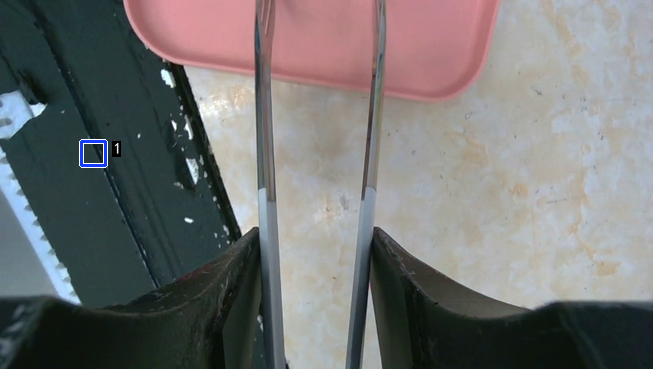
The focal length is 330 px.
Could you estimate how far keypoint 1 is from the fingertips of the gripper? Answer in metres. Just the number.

0.162

